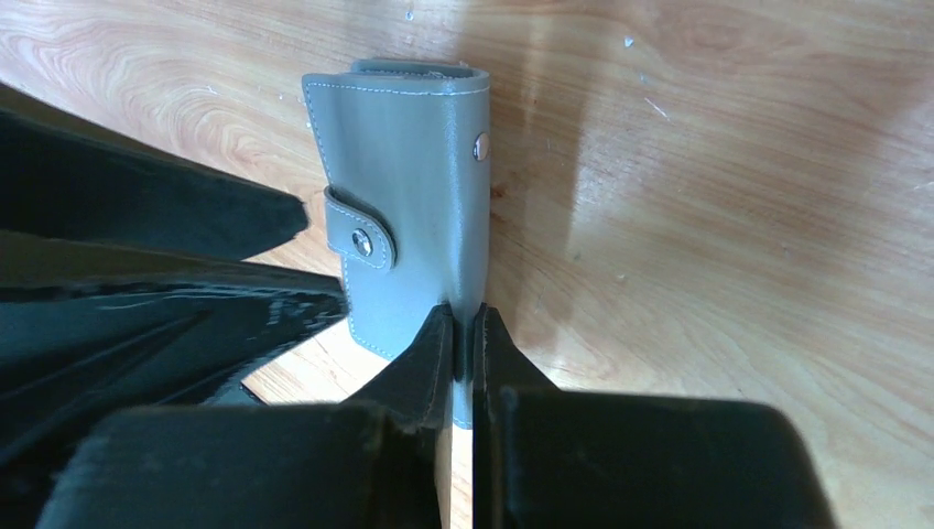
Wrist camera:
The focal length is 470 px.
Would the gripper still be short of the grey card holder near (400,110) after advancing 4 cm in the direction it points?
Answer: No.
